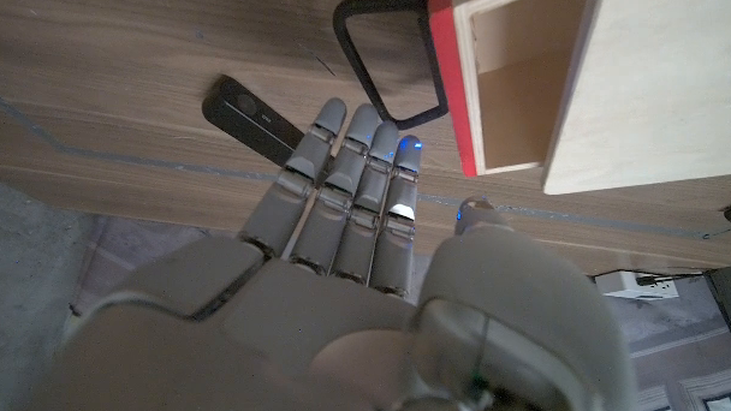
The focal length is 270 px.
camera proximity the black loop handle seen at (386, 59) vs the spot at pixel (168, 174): black loop handle seen at (386, 59)
